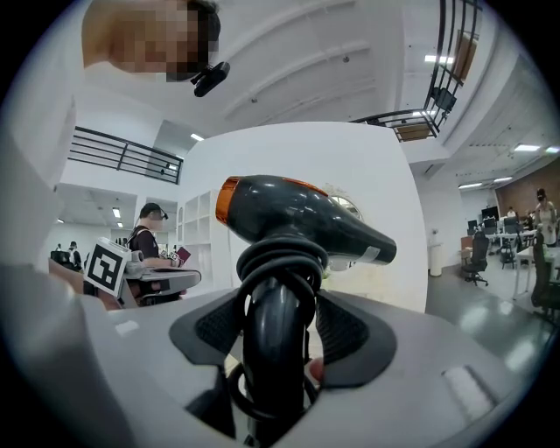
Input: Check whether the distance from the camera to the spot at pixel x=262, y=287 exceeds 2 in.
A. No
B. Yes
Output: B
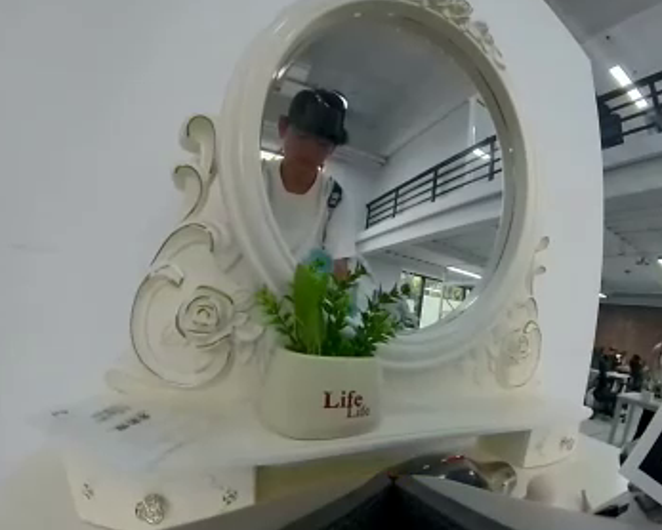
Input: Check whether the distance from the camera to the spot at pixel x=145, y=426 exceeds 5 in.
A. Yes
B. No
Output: A
